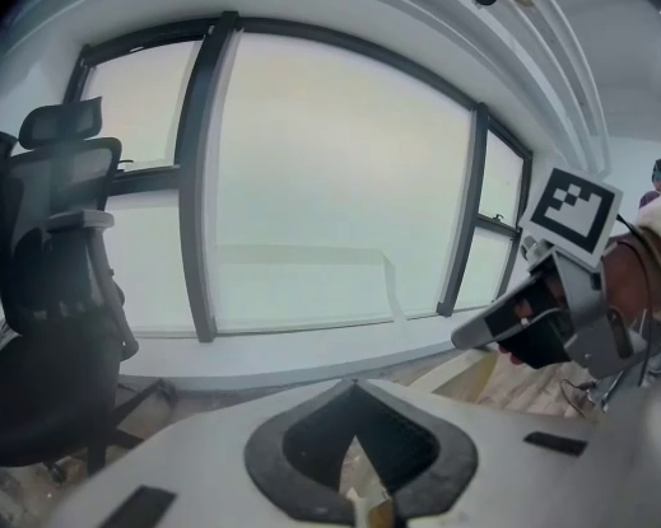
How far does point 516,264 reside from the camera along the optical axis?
58.03 inches

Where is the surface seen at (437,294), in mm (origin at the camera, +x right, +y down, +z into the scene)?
(854, 236, 1383)

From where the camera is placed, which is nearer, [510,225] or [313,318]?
[313,318]

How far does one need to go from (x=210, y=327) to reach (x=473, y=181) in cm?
193.6

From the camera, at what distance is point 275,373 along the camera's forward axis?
0.76 meters

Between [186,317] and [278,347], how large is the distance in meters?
0.56

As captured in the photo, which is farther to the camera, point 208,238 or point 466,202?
point 466,202

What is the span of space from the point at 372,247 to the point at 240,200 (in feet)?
2.49

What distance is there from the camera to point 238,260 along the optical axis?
959 millimetres

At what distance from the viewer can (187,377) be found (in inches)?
25.79

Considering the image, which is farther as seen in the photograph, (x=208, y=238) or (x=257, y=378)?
(x=208, y=238)

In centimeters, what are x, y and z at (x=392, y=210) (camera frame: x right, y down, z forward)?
(36.8, -32.6, 110.0)

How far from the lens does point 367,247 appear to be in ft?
3.67

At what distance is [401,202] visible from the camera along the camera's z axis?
1103 millimetres

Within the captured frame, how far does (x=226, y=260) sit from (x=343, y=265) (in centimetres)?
63.4

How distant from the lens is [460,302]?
148.8cm

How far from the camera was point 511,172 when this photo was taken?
4.155 feet

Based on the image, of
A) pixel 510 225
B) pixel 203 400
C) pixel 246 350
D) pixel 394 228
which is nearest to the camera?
pixel 203 400

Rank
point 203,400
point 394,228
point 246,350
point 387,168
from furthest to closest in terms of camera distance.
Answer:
point 394,228 → point 387,168 → point 246,350 → point 203,400

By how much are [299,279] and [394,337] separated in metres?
0.67

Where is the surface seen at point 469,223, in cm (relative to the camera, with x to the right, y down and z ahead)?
(99.7, -31.8, 118.7)

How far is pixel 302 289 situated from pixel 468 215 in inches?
49.98

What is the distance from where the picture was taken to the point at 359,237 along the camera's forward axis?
43.01 inches
